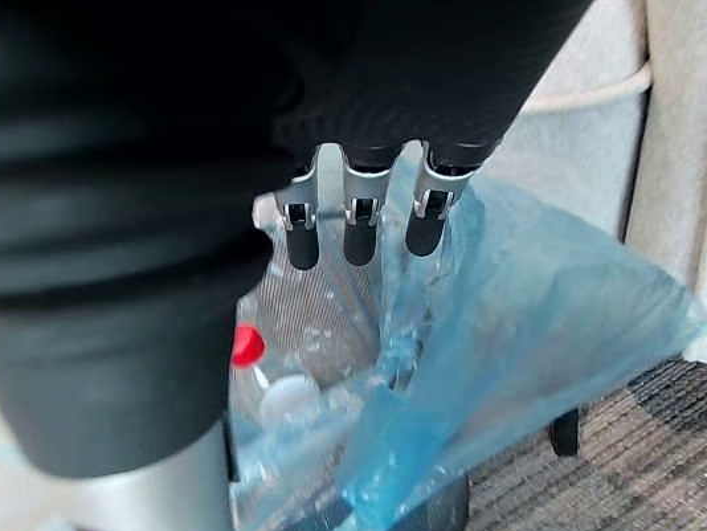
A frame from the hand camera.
depth from camera for the spot at (139, 456)
Answer in centimeters. Format: JSON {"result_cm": 6.1}
How far off is the spot at (453, 65) from whoever took this picture? Answer in centimeters. Format: JSON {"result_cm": 6.7}
Depth-wise, which is further back, the spot at (359, 90) or the spot at (4, 121)? Format: JSON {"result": "spot at (359, 90)"}
Find the distance between the spot at (359, 90) and the spot at (453, 65). Answer in centimeters. Format: JSON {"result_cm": 1.6}
